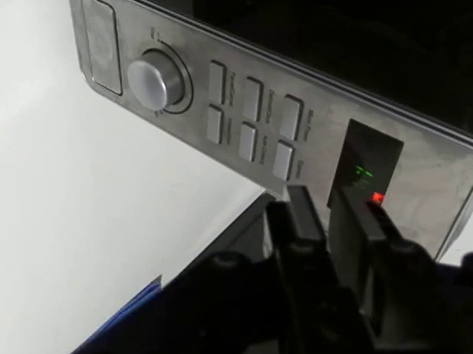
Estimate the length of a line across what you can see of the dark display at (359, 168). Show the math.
True size ≈ 2.3 cm
Edge pixels: (339, 163), (391, 178)
Size in the image = sqrt((391 - 339)^2 + (178 - 163)^2) = 54 px
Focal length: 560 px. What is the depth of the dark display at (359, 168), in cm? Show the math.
Distance from the camera = focal length * true size / size in the image = 560 * 2.3 / 54 = 23.9 cm
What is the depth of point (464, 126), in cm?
19.3
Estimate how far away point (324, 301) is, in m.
0.10
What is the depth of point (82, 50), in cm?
32.5
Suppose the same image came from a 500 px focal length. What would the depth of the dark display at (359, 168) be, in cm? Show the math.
Distance from the camera = focal length * true size / size in the image = 500 * 2.3 / 54 = 21.3 cm
